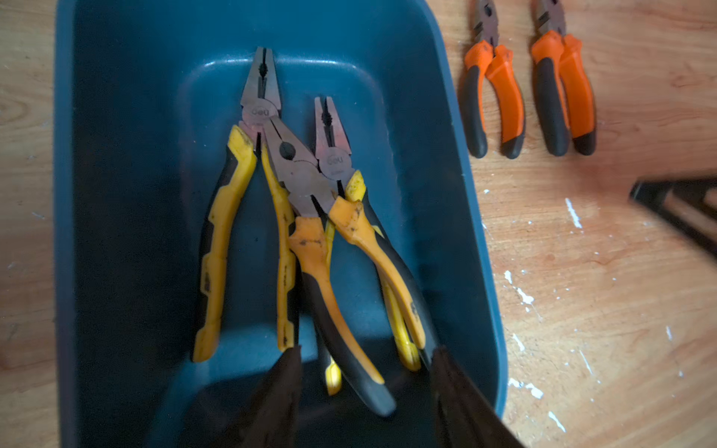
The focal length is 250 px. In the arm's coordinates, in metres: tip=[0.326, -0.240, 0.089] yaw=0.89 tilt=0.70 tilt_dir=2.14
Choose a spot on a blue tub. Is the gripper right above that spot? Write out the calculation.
Blue tub: at (153, 67)
Spot straight below the gripper: (345, 337)
Error right in the image ≈ -0.104 m
Error up in the image ≈ 0.131 m
Image right, in the arm's axes = (cos(yaw), sin(yaw)) = (cos(0.89), sin(0.89)) = (0.629, 0.777)
Image up, in the arm's axes = (-sin(yaw), cos(yaw)) = (-0.777, 0.629)
Move = error right * image right + error up * image up = -0.104 * (0.629, 0.777) + 0.131 * (-0.777, 0.629) = (-0.167, 0.002) m
Target = tip + move = (0.326, -0.240) + (-0.167, 0.002) = (0.159, -0.238) m
Distance to move = sqrt((-0.167)^2 + 0.002^2) = 0.167 m
Lined up (within 0.02 m)? 0.167 >= 0.02, so no
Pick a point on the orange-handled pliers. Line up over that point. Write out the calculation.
Orange-handled pliers: at (566, 108)
Spot straight below the gripper: (345, 337)
Error right in the image ≈ 0.210 m
Error up in the image ≈ 0.167 m
Image right, in the arm's axes = (cos(yaw), sin(yaw)) = (cos(0.89), sin(0.89)) = (0.629, 0.777)
Image up, in the arm's axes = (-sin(yaw), cos(yaw)) = (-0.777, 0.629)
Move = error right * image right + error up * image up = 0.210 * (0.629, 0.777) + 0.167 * (-0.777, 0.629) = (0.002, 0.268) m
Target = tip + move = (0.326, -0.240) + (0.002, 0.268) = (0.328, 0.028) m
Distance to move = sqrt(0.002^2 + 0.268^2) = 0.268 m
Lined up before the move (within 0.02 m)? 0.268 >= 0.02, so no
